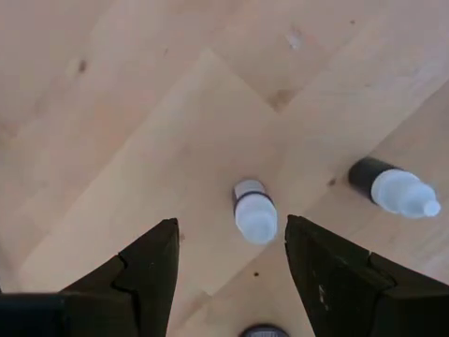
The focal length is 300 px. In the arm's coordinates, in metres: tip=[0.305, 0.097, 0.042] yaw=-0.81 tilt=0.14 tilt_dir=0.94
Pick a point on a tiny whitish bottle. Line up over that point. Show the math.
Tiny whitish bottle: pixel (255, 211)
Where the gripper would land: (223, 186)
Offset right in the image ≈ 0.012 m
Offset up in the image ≈ -0.002 m
Image right, in the arm's axes = (cos(yaw), sin(yaw)) = (cos(-0.81), sin(-0.81)) = (0.689, -0.724)
Image up, in the arm's axes = (-sin(yaw), cos(yaw)) = (0.724, 0.689)
Move = offset right × image right + offset up × image up = 0.012 × (0.689, -0.724) + (-0.002) × (0.724, 0.689) = (0.007, -0.010) m
Goal = tip + move = (0.305, 0.097) + (0.007, -0.010) = (0.312, 0.087) m
Distance to move = √(0.007² + (-0.010)²) = 0.012 m
Lined up before the move (within 0.02 m)? 0.012 < 0.02, so yes
